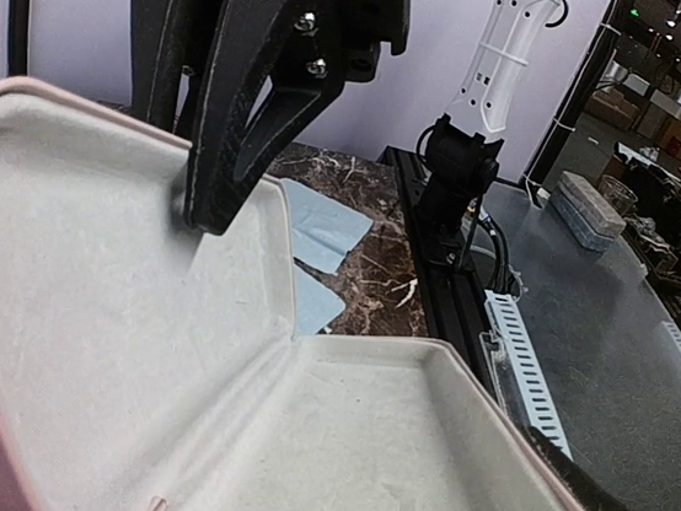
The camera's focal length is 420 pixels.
sideways move needed to align with the light blue cloth at 328,230 in cm?
left: 4.1 centimetres
Is the case at 151,393 located at the right of the gripper, in this picture?
no
So how far away from us is the light blue cloth at 328,230 in this picture in cm?
48.5 centimetres
For the case at 151,393, give the up-or-down offset from the gripper's boresight in the wrist image. Give it in cm.
up: 1.4 centimetres
